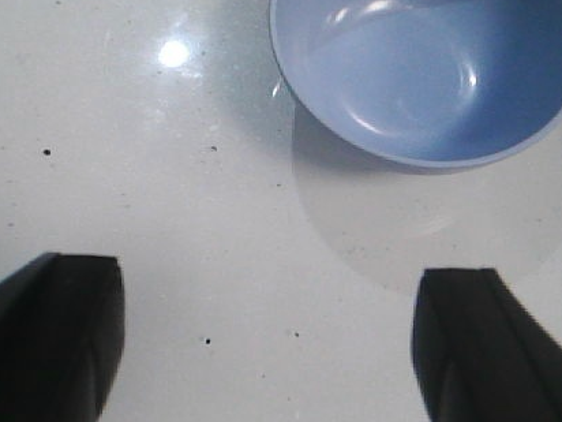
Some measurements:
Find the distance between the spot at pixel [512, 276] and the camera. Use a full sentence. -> The estimated depth of the spot at pixel [512, 276] from the camera is 30.3 centimetres.
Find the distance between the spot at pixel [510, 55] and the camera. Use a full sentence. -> The estimated depth of the spot at pixel [510, 55] from the camera is 31.2 centimetres.
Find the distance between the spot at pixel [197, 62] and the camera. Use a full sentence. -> The estimated depth of the spot at pixel [197, 62] from the camera is 33.0 centimetres.
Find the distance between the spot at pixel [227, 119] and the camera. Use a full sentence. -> The estimated depth of the spot at pixel [227, 119] from the camera is 32.2 centimetres.
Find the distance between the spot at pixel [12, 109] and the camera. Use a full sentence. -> The estimated depth of the spot at pixel [12, 109] from the camera is 32.0 centimetres.
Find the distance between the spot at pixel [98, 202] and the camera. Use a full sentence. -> The estimated depth of the spot at pixel [98, 202] from the camera is 30.8 centimetres.
